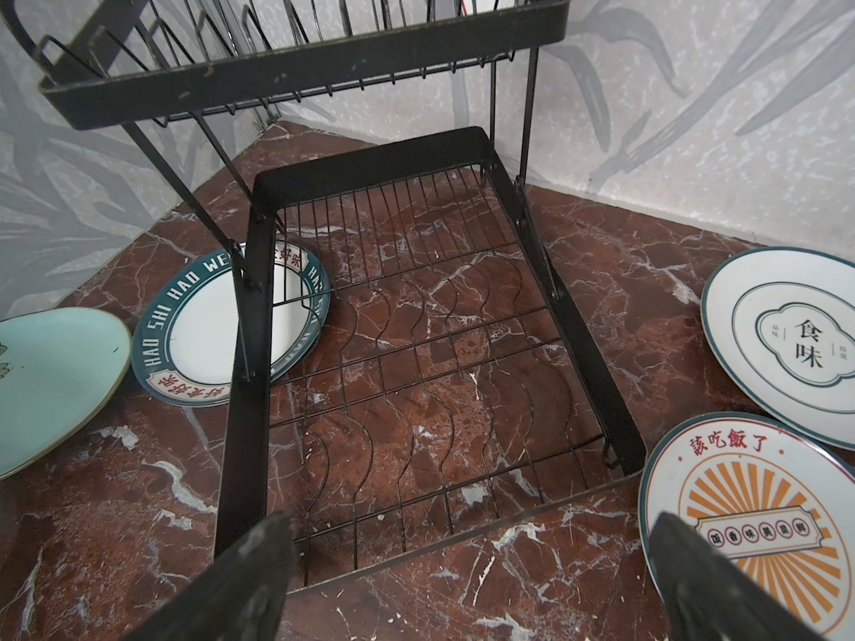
**Question:** How much left-right adjustment before the fingers are lined up with the teal-rimmed plate at x=183, y=345?
a: left by 31.0 cm
b: right by 31.0 cm
**Answer:** a

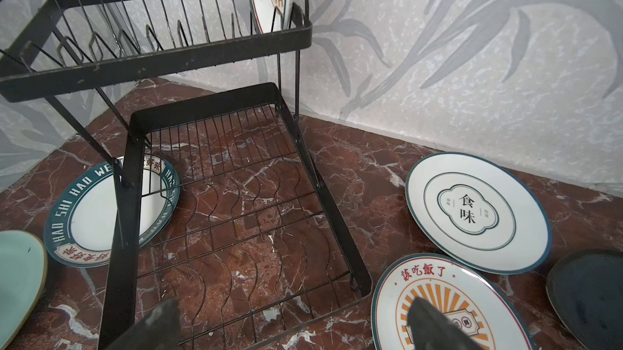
**Question:** How much left-right adjustment before the fingers are lined up with the teal-rimmed plate at x=478, y=213?
a: right by 29.7 cm
b: left by 29.7 cm
**Answer:** a

